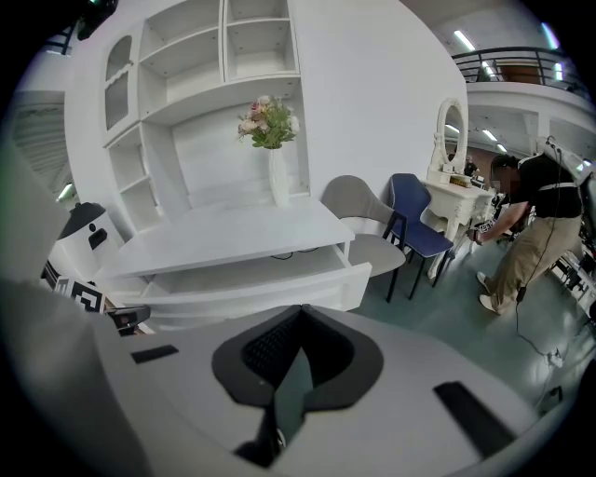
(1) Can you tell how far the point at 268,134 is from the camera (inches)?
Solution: 14.7 inches or so.
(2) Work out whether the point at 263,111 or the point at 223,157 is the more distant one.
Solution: The point at 223,157, it's more distant.
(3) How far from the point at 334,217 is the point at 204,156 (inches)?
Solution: approx 30.3 inches
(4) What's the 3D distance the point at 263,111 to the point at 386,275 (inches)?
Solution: 53.1 inches or so.
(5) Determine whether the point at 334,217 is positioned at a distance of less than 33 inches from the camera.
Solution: Yes
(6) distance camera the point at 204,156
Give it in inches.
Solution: It's about 24.4 inches away.
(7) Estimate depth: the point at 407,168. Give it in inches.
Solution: Estimated at 34.8 inches.
